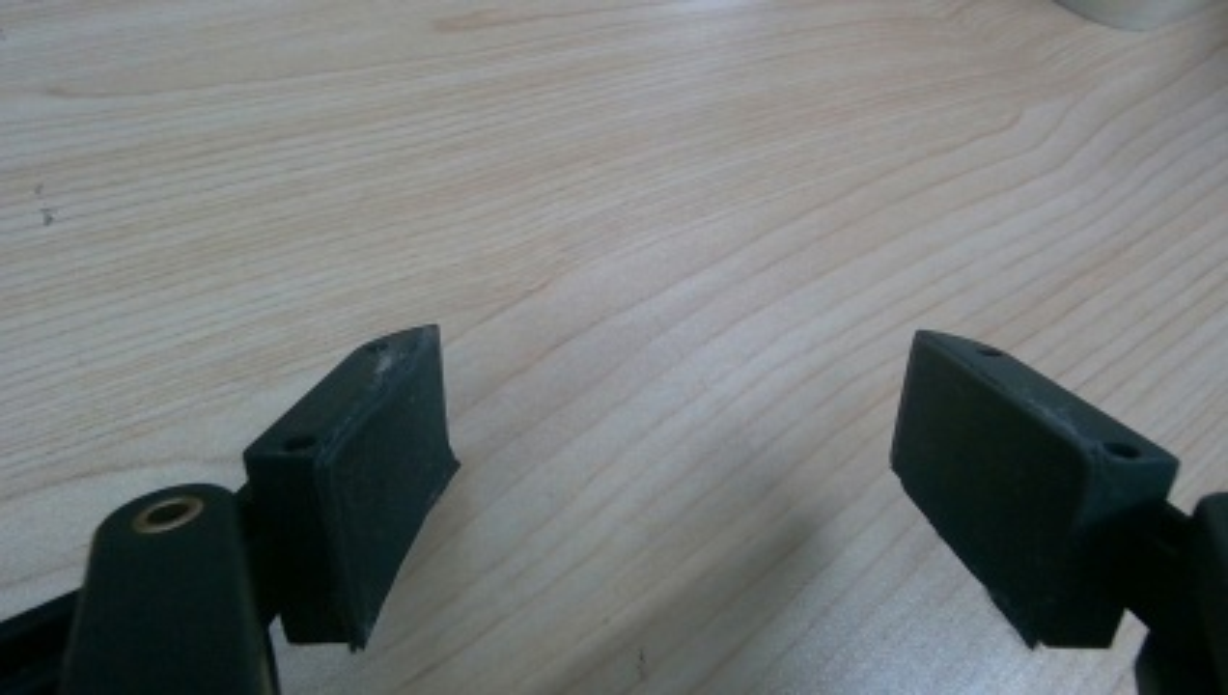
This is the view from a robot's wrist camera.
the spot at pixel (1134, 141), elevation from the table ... 0 mm
